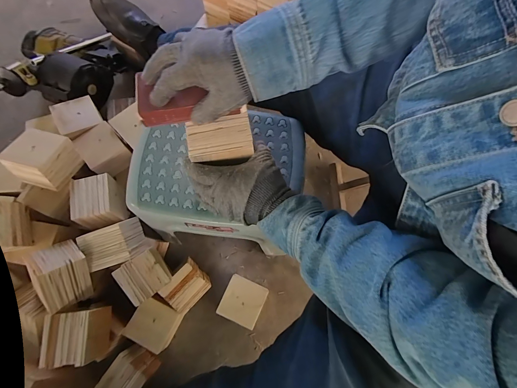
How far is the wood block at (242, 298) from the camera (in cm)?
66.6
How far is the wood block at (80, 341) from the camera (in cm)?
55.6
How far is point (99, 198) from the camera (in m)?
0.581
